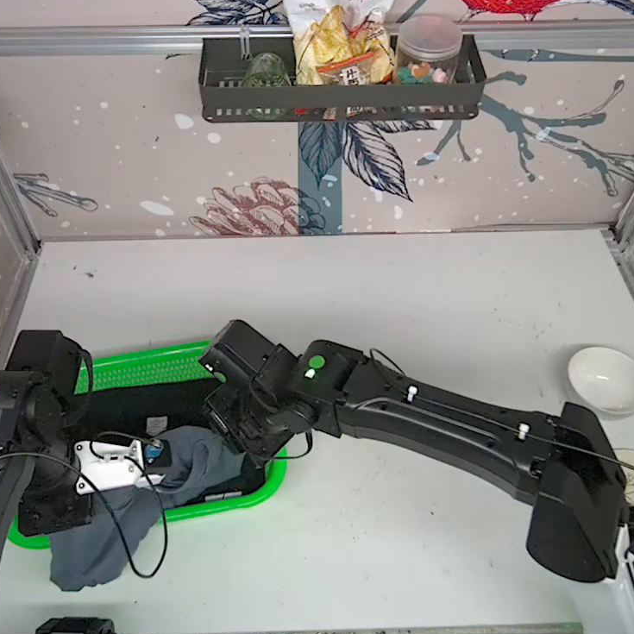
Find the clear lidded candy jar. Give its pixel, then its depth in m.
(428, 45), 0.833 m
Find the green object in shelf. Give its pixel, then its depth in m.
(266, 73), 0.962 m
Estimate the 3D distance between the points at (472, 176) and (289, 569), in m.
0.782
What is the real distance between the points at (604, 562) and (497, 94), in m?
0.804
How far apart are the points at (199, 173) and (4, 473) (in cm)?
81.3
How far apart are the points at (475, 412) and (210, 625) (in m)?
0.502
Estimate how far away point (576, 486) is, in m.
0.472
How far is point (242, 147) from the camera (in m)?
1.156
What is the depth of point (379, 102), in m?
0.905
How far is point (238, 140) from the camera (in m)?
1.137
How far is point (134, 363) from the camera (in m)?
0.959
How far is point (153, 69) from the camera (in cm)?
102.1
